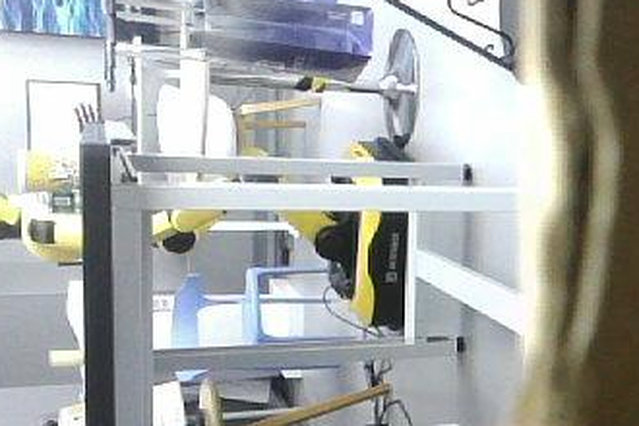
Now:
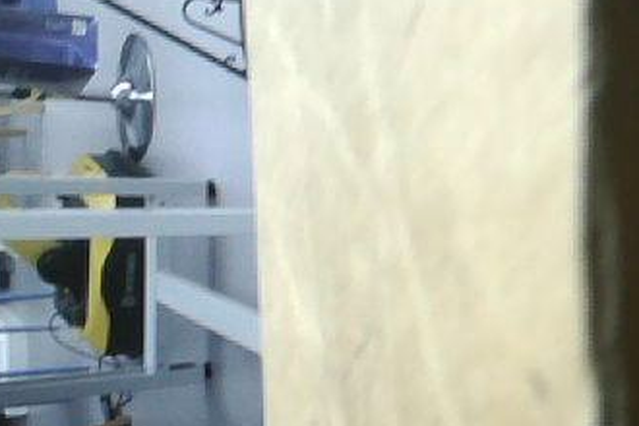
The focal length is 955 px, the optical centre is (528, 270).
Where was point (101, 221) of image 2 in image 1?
[371, 195]
